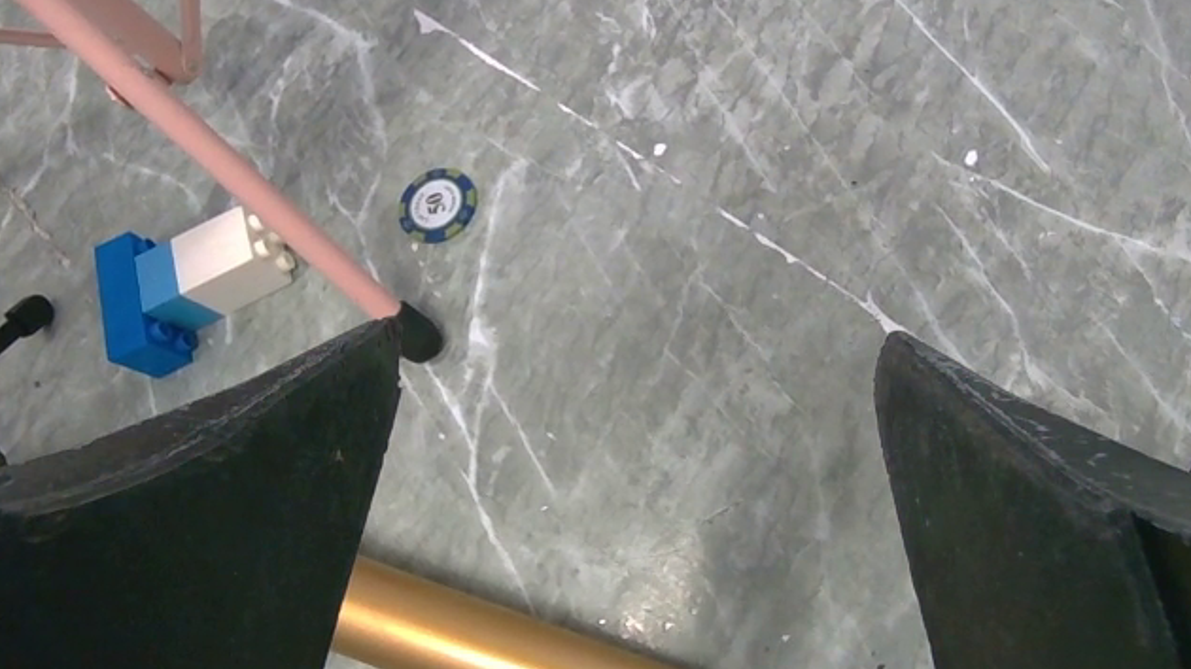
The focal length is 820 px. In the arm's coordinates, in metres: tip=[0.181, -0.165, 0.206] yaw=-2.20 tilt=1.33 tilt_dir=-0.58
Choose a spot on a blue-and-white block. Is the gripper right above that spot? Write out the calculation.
Blue-and-white block: at (222, 265)
Spot straight below the gripper: (740, 499)
Offset right in the image ≈ -0.235 m
Offset up in the image ≈ 0.102 m
Image right, in the arm's axes = (cos(yaw), sin(yaw)) = (cos(-2.20), sin(-2.20)) = (-0.589, -0.808)
Image up, in the arm's axes = (-sin(yaw), cos(yaw)) = (0.808, -0.589)
Move = offset right × image right + offset up × image up = -0.235 × (-0.589, -0.808) + 0.102 × (0.808, -0.589) = (0.221, 0.130) m
New position = tip + move = (0.181, -0.165) + (0.221, 0.130) = (0.402, -0.035) m
Distance to move = √(0.221² + 0.130²) = 0.256 m
Lined up (within 0.02 m)? 0.256 ≥ 0.02, so no
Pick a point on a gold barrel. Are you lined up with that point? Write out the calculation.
Gold barrel: at (422, 630)
Spot straight below the gripper: (740, 499)
Offset right in the image ≈ -0.115 m
Offset up in the image ≈ -0.050 m
Image right, in the arm's axes = (cos(yaw), sin(yaw)) = (cos(-2.20), sin(-2.20)) = (-0.589, -0.808)
Image up, in the arm's axes = (-sin(yaw), cos(yaw)) = (0.808, -0.589)
Move = offset right × image right + offset up × image up = -0.115 × (-0.589, -0.808) + (-0.050) × (0.808, -0.589) = (0.027, 0.122) m
New position = tip + move = (0.181, -0.165) + (0.027, 0.122) = (0.208, -0.043) m
Distance to move = √(0.027² + 0.122²) = 0.125 m
Lined up (within 0.02 m)? 0.125 ≥ 0.02, so no
